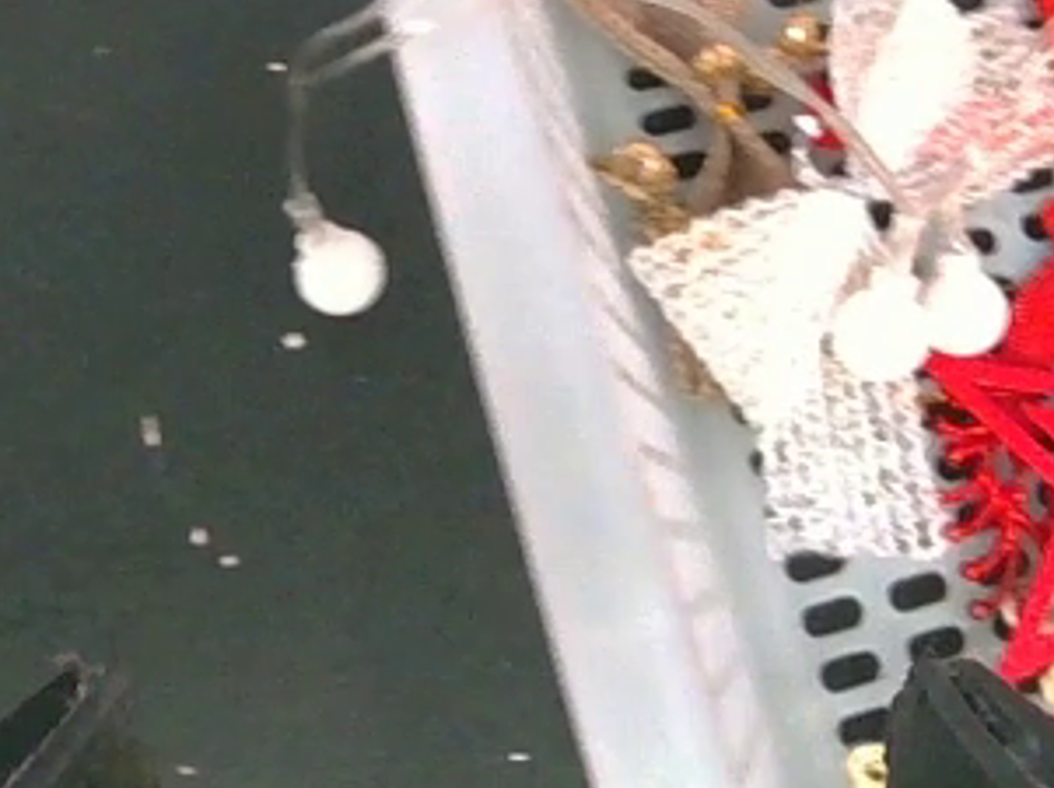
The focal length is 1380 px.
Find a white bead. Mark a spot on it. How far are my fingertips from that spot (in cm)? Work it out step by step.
Where the fingertips would meet: at (523, 737), depth ≈ 9.6 cm
White bead: at (337, 264), depth ≈ 24.5 cm
Forward = object depth − fingertip depth = 24.5 − 9.6 = 14.9 cm
Right of the fingertips ≈ -2.9 cm
Down from the fingertips ≈ -3.3 cm
Straight-line distance = √(forward² + right² + down²) = √(14.9² + (-2.9)² + (-3.3)²) = 15.5 cm
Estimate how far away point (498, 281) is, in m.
0.149
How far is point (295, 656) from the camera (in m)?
0.238
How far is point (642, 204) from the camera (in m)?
0.243
